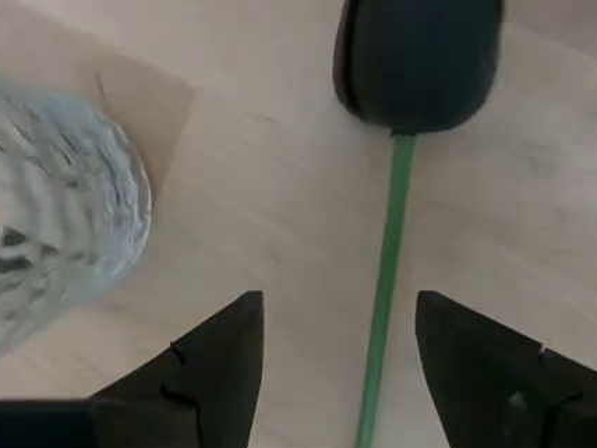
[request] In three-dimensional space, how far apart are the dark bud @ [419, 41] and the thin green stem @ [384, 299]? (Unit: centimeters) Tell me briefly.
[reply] Straight line: 6.5 cm.
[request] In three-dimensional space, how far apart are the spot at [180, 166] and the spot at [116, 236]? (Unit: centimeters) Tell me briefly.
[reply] Straight line: 2.7 cm.
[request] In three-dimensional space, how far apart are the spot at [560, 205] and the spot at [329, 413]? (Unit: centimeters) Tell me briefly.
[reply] Straight line: 8.4 cm.
